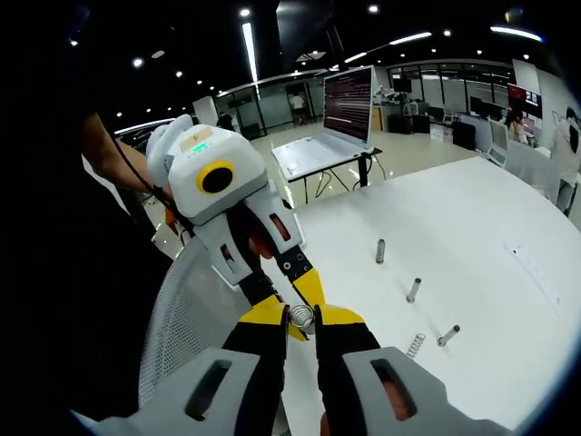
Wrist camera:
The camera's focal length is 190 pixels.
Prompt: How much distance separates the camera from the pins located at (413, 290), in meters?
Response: ~0.252 m

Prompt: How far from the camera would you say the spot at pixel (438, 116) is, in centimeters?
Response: ~346.4 cm

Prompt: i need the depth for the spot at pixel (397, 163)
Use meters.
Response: ~2.651 m

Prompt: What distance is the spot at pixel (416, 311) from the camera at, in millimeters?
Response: ~253 mm

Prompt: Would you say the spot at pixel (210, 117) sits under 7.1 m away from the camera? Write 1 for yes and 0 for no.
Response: 1

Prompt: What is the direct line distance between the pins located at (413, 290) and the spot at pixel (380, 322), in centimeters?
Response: ~7.3 cm

